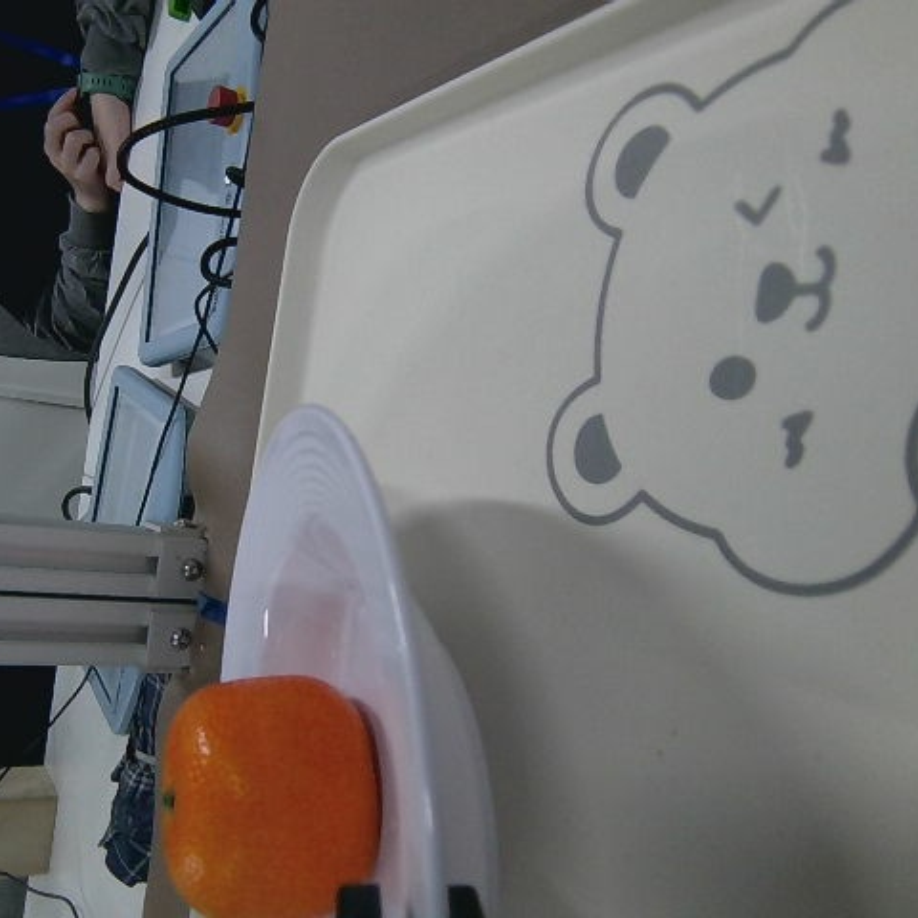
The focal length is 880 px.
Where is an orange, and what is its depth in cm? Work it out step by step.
Position in the image: (270, 792)
Endpoints: (165, 796), (381, 796)
Size in the image = 381 - 165 = 216 px
True size ≈ 4.9 cm
Distance = focal length · true size / size in the image = 880 · 4.9 / 216 = 20.0 cm
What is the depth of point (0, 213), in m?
1.276
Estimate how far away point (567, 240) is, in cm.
22.8
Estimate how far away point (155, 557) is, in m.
0.411
